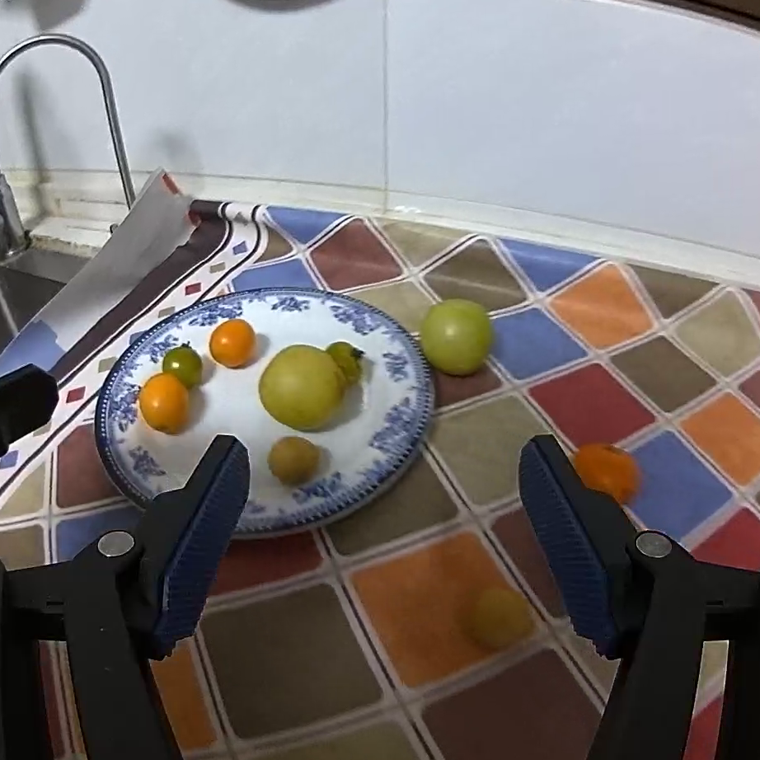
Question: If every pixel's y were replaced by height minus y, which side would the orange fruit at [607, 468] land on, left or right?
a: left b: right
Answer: b

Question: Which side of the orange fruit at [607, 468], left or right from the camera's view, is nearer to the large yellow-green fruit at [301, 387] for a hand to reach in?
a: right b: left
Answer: b

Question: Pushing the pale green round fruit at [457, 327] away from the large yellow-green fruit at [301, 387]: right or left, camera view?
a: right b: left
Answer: a

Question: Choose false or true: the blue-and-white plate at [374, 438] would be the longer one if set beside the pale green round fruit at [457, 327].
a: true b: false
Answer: a

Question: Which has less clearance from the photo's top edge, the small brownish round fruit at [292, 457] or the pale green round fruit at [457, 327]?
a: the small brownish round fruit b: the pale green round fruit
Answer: b

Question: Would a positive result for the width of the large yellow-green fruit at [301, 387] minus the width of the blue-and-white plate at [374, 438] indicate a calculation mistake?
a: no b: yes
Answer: b

